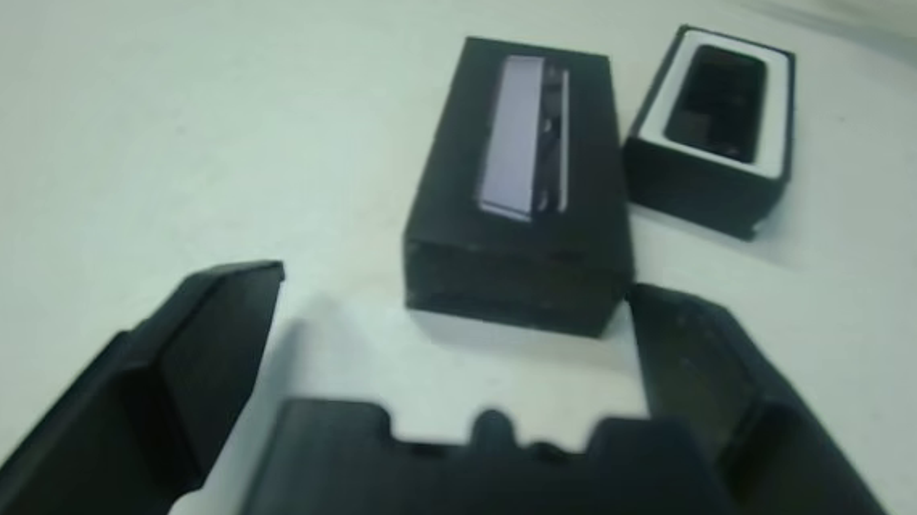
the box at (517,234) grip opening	2.2 in.
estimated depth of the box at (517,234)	4.6 in.
